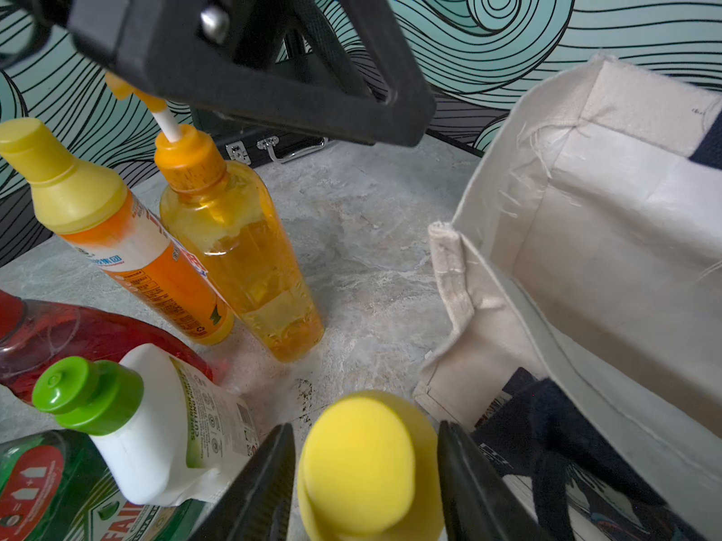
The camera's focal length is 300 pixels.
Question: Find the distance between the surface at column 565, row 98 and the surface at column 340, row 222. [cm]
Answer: Just about 31.7 cm.

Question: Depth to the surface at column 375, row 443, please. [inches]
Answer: Close to 3.0 in.

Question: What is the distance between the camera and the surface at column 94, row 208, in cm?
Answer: Roughly 19.7 cm from the viewpoint.

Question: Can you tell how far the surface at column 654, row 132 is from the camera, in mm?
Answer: Close to 158 mm.

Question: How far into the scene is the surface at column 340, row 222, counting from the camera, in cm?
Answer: Estimated at 44.8 cm.

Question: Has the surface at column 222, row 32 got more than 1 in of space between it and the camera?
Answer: yes

